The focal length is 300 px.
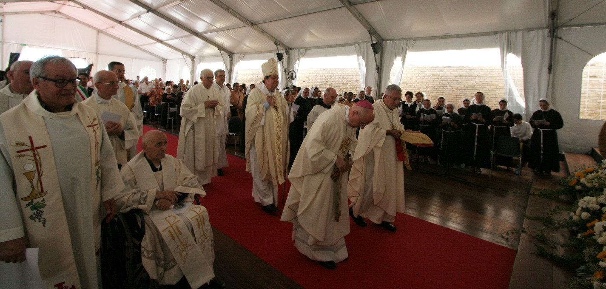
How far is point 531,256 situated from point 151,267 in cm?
361

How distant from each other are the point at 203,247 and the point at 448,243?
281 cm

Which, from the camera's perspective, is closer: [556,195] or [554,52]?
[556,195]

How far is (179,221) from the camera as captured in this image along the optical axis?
232 cm

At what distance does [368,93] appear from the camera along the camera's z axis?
10492 mm

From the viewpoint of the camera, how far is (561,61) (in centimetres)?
786

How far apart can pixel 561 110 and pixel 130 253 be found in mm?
10014

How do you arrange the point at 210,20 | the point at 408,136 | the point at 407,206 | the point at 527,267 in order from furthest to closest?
1. the point at 210,20
2. the point at 407,206
3. the point at 408,136
4. the point at 527,267

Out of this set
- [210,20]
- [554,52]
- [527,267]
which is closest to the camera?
[527,267]

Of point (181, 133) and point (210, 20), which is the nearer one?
point (181, 133)

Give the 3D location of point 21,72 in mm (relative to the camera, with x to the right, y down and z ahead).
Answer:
(-2414, -621, 2607)

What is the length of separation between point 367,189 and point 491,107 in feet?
25.4

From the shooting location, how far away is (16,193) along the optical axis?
160 cm

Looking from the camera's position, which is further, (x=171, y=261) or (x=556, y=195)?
(x=556, y=195)

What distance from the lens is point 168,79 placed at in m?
24.2

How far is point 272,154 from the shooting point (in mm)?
4156

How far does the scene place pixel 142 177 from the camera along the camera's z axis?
2.49m

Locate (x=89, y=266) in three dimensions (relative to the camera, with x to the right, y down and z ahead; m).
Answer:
(-1.32, 0.75, 1.89)

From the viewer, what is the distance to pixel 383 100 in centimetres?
417

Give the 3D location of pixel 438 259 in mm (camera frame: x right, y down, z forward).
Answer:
(1439, 1229, 3240)

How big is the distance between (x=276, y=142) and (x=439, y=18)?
723 centimetres

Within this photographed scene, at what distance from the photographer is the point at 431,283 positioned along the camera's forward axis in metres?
2.81

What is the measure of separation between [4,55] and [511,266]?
22.8 metres
